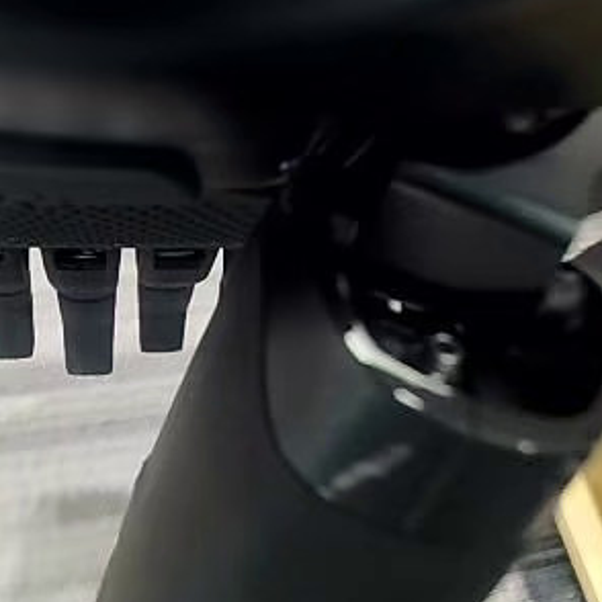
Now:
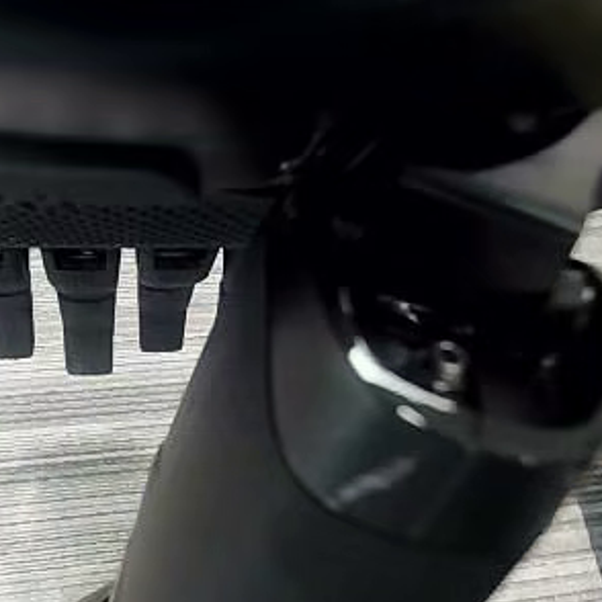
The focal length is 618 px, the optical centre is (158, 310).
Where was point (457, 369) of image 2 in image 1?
on the gripper
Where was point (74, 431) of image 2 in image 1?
[1, 409]
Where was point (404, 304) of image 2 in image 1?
on the gripper
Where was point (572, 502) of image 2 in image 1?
hidden
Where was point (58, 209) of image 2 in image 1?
on the gripper
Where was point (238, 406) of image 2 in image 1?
on the gripper
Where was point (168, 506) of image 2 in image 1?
on the gripper
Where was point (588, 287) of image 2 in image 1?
on the gripper
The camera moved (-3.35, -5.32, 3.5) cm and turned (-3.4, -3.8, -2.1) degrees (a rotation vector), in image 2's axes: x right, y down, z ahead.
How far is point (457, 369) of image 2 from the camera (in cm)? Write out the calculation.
In image 1: it moves with the camera, so can't triangulate
Depth ≈ 5.5 cm
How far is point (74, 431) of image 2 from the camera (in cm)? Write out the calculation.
In image 1: (1, 409)
Lens distortion: small
With the camera's turn undone = (1, 409) rotated by (3.4, 3.8, 2.1) degrees = (42, 366)
Shift in y = 366 - 431 = -65 px
Pixels from centre = 366 - 310 = 56 px
Depth = (focal length × move down - pixels from centre × move ahead) / shift = (618 × (-5.32) - 56 × 3.5) / (-65) = (-3287.76 - 196) / (-65) = -3483.76 / (-65) = 53.6 cm
